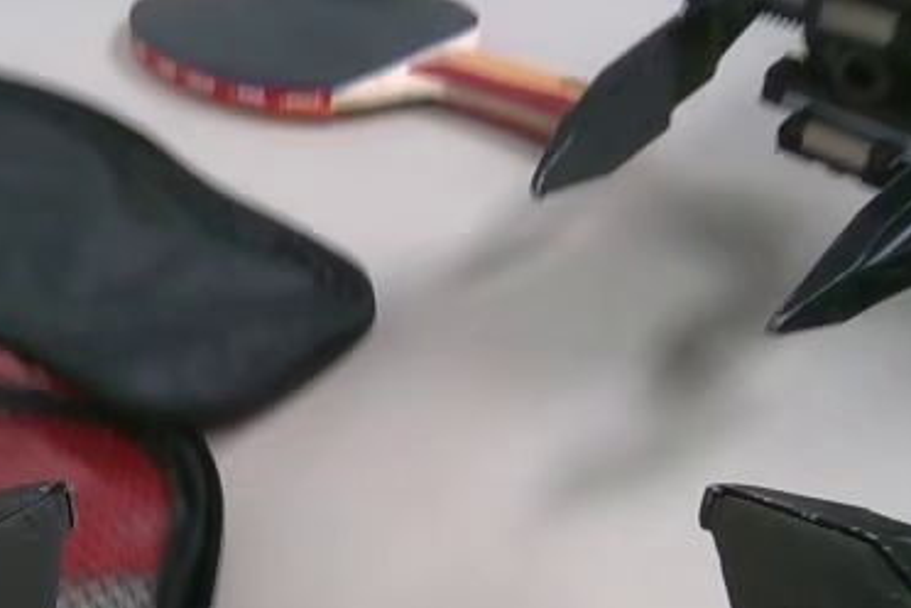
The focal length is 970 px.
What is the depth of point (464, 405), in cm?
26.4
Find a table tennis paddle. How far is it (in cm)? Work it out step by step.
Pixel: (277, 38)
Edges: (132, 24), (500, 60)
Size in the image = √((500 - 132)² + (60 - 24)²) = 370 px
Actual size ≈ 16.5 cm
Distance = focal length · actual size / size in the image = 970 · 16.5 / 370 = 43.3 cm
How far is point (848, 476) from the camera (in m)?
0.246
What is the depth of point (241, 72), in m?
0.401
